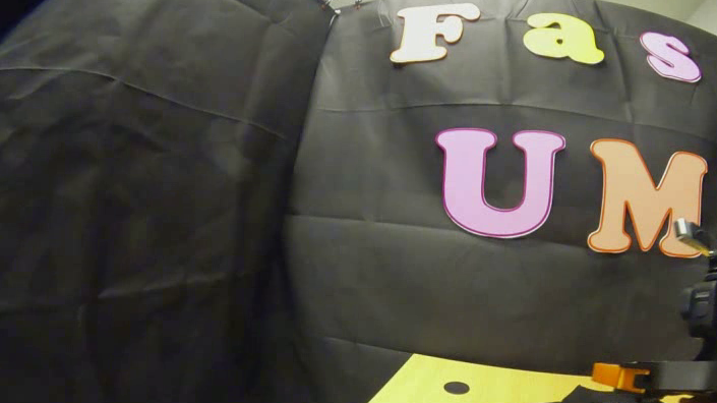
Please tell me the depth of the surface at (364, 119) as seen from the camera. (Unit: centimetres)
91.3 cm

what depth is the surface at (654, 211) at
(Unit: centimetres)
50.9 cm

For this image, determine the depth of the surface at (404, 318). (Unit: centimetres)
73.3 cm

Camera distance of the surface at (596, 290) in centimetres?
54.9 cm

